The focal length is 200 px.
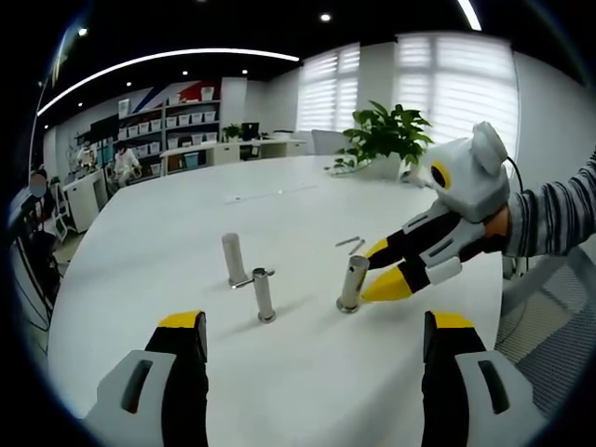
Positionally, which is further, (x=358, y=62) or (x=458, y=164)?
(x=358, y=62)

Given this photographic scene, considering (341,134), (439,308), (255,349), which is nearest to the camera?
(255,349)

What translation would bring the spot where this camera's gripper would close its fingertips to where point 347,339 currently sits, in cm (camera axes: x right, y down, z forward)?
(3.3, 5.2, 5.4)

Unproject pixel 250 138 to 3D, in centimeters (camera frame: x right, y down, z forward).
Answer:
(-116.6, -170.6, 337.0)

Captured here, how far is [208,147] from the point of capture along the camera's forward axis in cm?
248.8

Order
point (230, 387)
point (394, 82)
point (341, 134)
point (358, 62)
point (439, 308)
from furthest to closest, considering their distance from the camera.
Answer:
1. point (358, 62)
2. point (394, 82)
3. point (341, 134)
4. point (439, 308)
5. point (230, 387)

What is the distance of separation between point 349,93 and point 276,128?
254.9cm

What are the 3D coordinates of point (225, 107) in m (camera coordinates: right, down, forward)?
(-2.257, -3.177, 4.163)

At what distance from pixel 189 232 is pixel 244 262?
0.16 m

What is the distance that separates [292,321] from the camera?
0.614 ft

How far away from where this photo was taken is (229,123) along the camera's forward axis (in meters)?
4.42

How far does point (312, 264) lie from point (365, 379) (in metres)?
0.17

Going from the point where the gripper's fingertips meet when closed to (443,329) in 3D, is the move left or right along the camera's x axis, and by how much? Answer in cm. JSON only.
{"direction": "right", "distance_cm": 5.7}

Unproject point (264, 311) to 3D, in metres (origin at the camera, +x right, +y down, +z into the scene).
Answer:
(-0.045, 0.082, 0.178)

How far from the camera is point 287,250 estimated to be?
0.30 metres

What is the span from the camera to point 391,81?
204.5 cm

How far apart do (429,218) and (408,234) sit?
3.1cm

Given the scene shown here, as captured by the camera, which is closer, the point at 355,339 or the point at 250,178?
the point at 355,339

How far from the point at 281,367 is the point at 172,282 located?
7.18 inches

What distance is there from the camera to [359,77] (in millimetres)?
2418

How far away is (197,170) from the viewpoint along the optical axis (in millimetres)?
842

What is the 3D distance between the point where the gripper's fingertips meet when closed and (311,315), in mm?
89

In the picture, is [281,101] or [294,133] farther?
[281,101]

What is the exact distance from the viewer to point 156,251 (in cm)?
26.2

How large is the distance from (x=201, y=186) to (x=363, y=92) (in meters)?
2.96

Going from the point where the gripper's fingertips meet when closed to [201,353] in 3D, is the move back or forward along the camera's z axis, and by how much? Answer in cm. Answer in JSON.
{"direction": "back", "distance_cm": 4.6}

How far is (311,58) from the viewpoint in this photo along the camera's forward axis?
3161 mm
